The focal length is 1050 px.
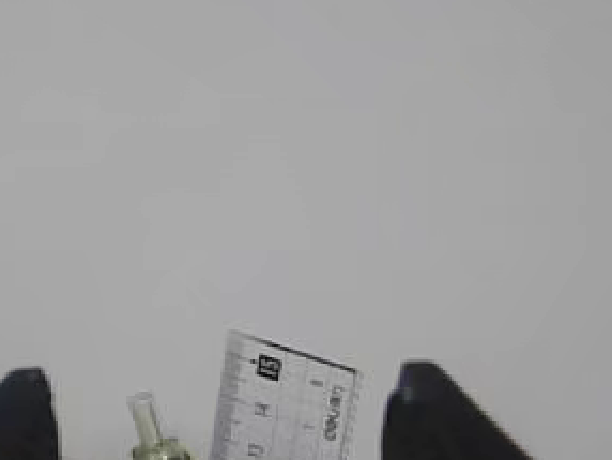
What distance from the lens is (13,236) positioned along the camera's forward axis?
47.1 cm

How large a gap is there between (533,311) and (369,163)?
0.114 meters

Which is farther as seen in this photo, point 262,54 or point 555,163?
point 262,54

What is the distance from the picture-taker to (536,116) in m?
0.524

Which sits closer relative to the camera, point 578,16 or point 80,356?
point 80,356

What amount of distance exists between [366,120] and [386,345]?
150 mm

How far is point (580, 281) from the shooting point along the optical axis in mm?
439

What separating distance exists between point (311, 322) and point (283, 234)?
0.054 metres

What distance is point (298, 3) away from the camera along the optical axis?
621 millimetres

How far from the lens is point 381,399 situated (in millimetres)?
397

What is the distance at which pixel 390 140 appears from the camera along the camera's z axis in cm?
51.6

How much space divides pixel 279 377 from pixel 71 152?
327 mm

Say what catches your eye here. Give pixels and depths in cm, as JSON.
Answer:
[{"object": "white ruler", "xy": [285, 433], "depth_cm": 22.2}]

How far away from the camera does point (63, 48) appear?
0.594m

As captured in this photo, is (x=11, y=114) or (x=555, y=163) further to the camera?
(x=11, y=114)

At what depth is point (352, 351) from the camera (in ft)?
1.360

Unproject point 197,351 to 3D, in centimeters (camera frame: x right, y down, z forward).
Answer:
(-4.3, 4.8, 41.6)

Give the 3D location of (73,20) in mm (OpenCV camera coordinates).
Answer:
(-139, -126, 617)
